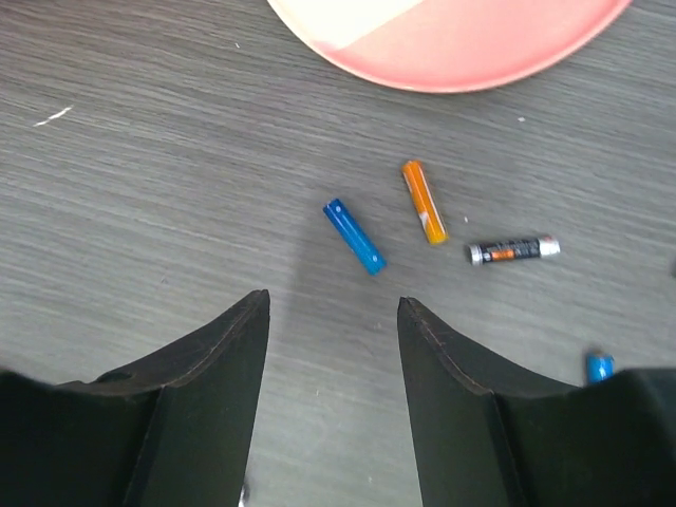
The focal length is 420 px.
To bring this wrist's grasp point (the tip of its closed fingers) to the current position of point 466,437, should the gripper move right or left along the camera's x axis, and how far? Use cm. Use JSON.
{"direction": "right", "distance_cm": 2.4}

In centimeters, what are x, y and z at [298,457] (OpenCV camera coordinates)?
(-2.2, 10.9, 21.9)

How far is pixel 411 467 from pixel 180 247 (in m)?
0.169

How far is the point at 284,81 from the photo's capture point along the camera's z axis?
21.8 centimetres

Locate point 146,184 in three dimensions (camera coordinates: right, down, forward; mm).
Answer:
(-106, -38, 226)

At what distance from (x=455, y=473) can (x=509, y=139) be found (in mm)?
176

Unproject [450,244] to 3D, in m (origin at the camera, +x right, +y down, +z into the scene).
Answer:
(0.057, -0.004, 0.211)

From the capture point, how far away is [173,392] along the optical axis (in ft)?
0.212

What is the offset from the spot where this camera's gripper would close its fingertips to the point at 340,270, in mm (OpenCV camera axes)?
(3, -9, 67)

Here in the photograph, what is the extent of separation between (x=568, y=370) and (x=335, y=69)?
0.195m

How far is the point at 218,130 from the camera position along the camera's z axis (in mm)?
222

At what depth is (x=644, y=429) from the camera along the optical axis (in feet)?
0.114

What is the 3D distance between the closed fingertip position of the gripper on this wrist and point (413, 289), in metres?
0.076

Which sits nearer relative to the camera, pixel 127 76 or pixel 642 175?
pixel 642 175

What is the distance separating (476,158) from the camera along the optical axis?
0.686 feet

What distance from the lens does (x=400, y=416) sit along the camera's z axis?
0.703 feet

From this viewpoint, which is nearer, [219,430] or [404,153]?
[219,430]

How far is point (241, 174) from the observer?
0.725 ft

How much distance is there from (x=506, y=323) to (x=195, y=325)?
0.163 m

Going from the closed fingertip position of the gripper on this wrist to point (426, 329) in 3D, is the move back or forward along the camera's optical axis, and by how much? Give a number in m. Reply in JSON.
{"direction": "back", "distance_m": 0.042}

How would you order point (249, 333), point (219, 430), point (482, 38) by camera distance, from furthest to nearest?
1. point (482, 38)
2. point (249, 333)
3. point (219, 430)

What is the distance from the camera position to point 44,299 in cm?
23.2

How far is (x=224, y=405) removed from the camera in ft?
0.304

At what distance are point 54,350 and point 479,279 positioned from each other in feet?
0.779

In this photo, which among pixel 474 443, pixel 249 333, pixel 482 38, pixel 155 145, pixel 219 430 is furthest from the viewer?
pixel 155 145

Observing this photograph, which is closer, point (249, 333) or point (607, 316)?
point (249, 333)

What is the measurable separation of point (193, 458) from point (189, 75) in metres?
0.208
